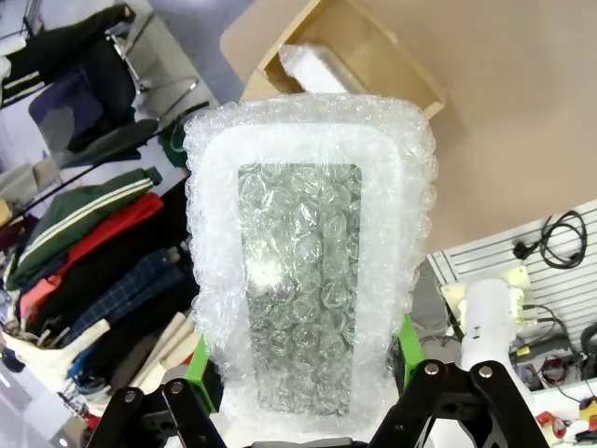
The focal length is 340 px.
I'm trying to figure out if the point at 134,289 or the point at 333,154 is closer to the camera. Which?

the point at 333,154

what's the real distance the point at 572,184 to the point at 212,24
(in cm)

170.0cm

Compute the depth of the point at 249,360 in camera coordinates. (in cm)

11.7cm

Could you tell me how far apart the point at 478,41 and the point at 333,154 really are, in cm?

48.7cm

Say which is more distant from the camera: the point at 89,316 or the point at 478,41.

the point at 89,316

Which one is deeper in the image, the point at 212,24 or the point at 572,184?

the point at 212,24

